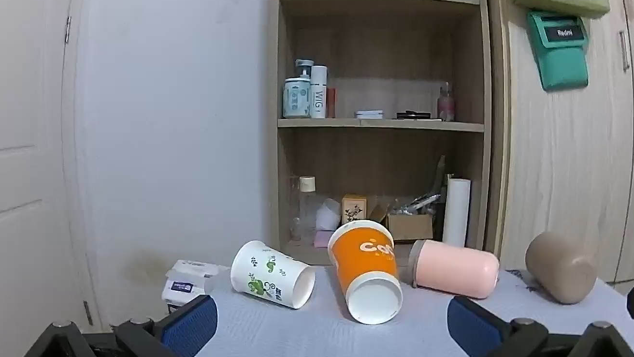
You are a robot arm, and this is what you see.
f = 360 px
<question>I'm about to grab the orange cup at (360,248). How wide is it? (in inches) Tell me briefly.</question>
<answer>Around 2.8 in, I'd say.</answer>
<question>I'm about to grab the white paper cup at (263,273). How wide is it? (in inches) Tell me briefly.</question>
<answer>Around 2.4 in, I'd say.</answer>
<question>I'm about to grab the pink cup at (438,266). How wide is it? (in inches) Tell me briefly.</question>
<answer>Around 2.4 in, I'd say.</answer>
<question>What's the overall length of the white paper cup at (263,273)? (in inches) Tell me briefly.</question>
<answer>4.1 in.</answer>
